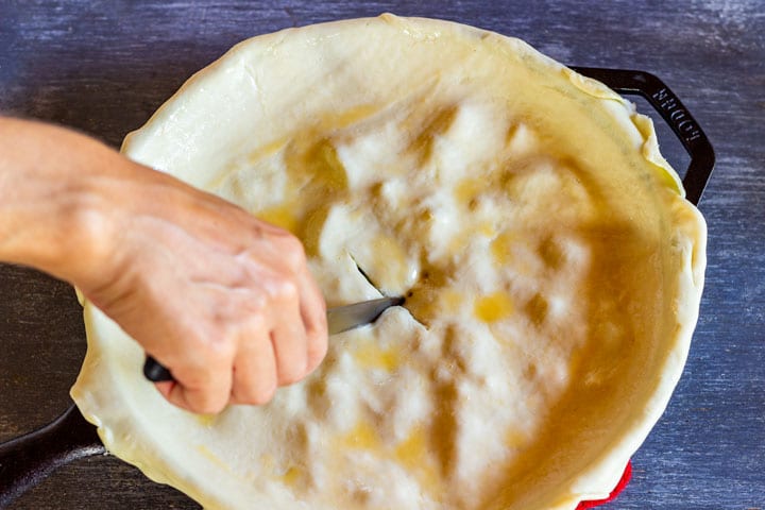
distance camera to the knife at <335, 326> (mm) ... 595
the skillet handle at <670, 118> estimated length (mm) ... 87
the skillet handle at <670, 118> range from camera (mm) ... 655
